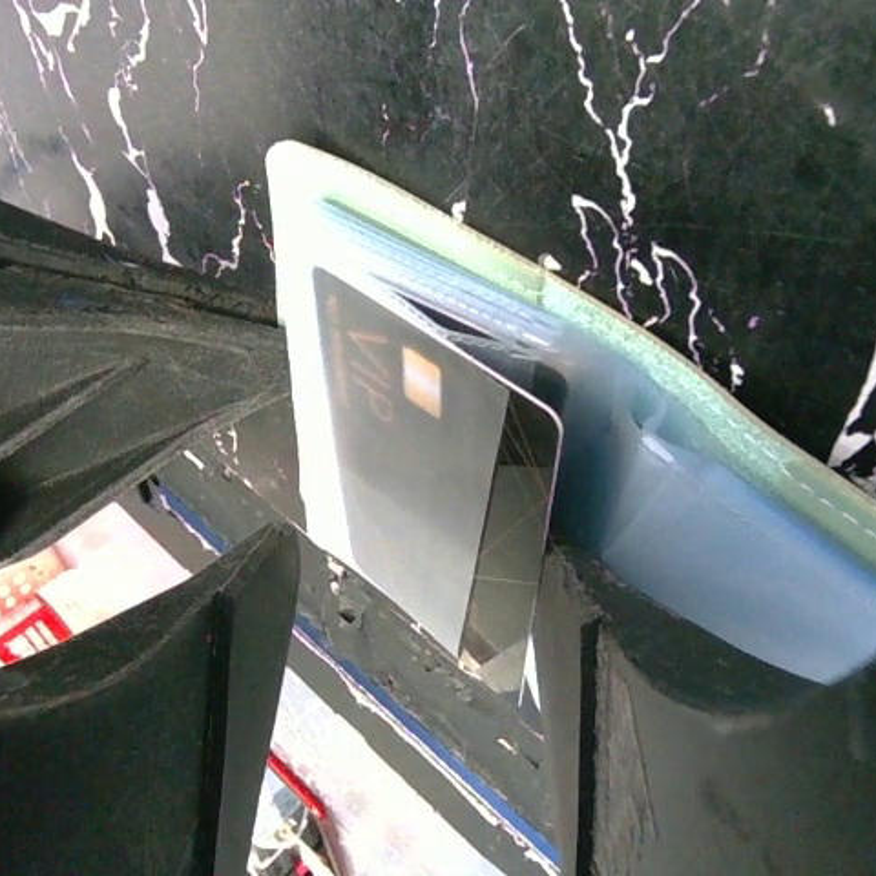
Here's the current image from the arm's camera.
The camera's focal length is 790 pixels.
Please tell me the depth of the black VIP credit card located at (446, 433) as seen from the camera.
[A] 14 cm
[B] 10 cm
[A] 14 cm
